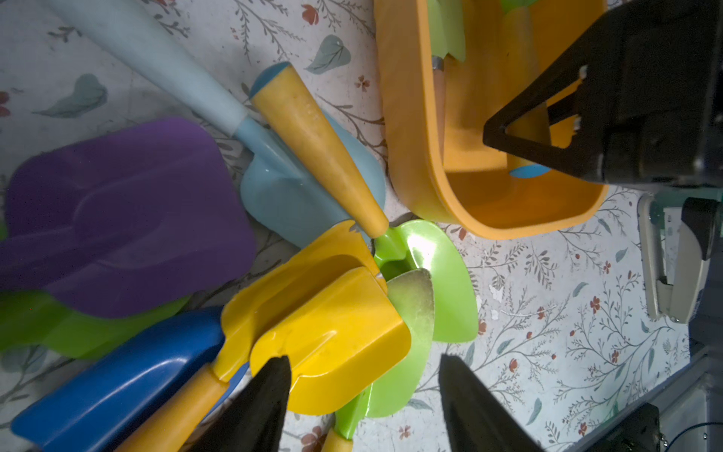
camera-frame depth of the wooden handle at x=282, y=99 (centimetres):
11.2
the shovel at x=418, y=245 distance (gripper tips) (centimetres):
10.7
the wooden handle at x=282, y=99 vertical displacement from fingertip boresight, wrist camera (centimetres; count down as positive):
-8.4
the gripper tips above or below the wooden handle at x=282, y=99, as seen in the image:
below
